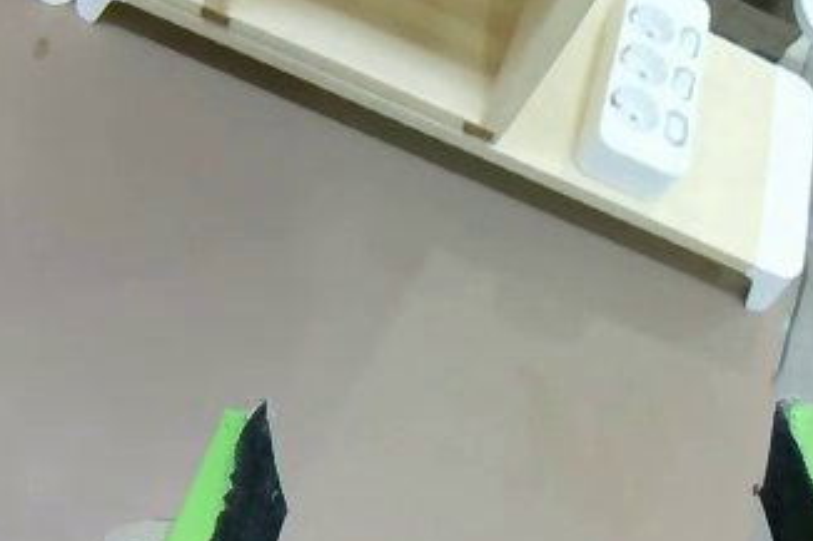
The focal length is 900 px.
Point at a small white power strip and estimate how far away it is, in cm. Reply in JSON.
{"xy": [639, 130], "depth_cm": 60.1}
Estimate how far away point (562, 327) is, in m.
0.616
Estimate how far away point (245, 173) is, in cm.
58.9
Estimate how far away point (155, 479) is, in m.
0.480
